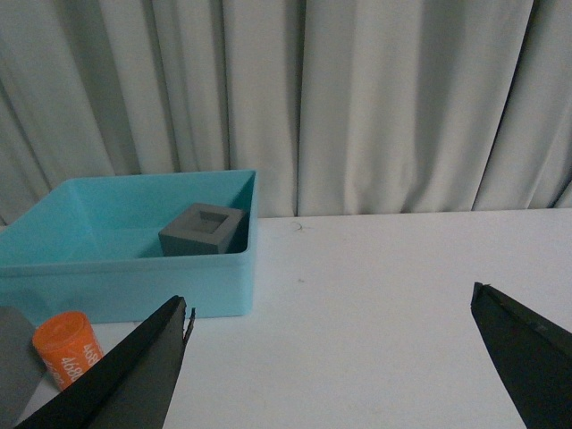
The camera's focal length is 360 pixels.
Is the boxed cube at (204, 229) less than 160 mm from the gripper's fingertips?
Nope
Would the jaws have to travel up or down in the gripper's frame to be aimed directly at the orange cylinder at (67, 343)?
Down
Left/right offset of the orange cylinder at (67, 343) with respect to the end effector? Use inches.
8.0 in left
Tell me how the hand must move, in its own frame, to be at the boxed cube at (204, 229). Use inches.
4.7 in left, 7.2 in down, 13.2 in forward
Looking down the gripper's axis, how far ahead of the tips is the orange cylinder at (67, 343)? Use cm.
13.8 cm
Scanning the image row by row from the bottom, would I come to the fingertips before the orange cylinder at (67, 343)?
Nope
